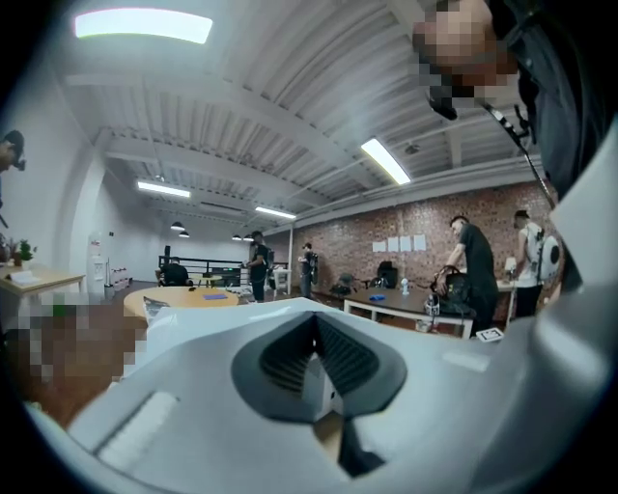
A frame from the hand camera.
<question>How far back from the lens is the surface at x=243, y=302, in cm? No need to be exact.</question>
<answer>308 centimeters</answer>
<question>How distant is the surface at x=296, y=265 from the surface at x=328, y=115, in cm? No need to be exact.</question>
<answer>426 centimeters</answer>
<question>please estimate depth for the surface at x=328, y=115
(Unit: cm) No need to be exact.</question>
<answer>152 centimeters</answer>
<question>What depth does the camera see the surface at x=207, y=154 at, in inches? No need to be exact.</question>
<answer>84 inches</answer>
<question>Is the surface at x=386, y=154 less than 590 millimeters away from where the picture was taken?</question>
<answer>no</answer>
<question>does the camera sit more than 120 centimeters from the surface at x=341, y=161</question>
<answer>yes</answer>
